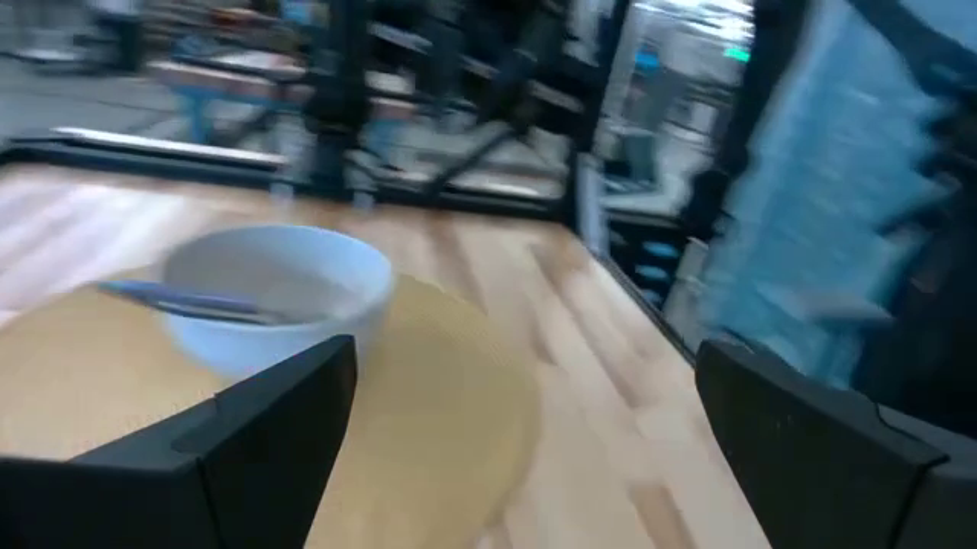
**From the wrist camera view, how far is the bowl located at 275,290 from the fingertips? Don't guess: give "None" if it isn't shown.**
The fingertips are 362 mm from the bowl located at 275,290.

